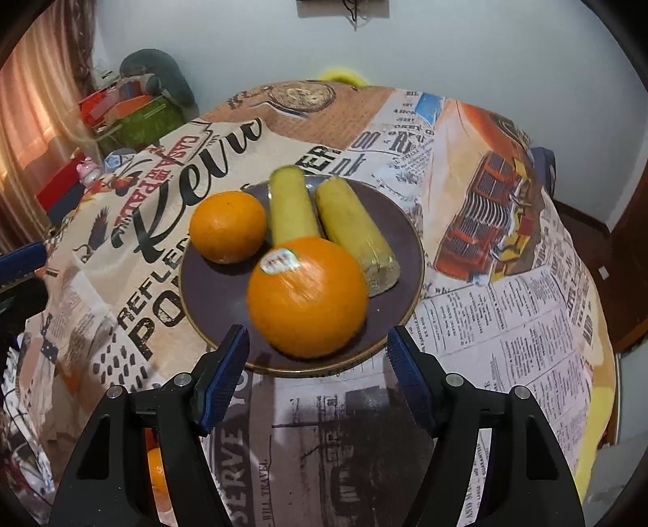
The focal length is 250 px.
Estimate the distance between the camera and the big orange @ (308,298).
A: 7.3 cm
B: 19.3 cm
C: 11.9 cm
C
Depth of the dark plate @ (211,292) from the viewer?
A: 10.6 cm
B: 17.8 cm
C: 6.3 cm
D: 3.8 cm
B
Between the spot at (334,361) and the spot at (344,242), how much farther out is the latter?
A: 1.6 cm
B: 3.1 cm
B
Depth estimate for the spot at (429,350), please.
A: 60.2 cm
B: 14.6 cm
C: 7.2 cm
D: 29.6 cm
B
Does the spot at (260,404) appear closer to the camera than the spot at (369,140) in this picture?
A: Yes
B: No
A
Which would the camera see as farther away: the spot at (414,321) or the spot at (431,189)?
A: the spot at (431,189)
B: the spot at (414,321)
A
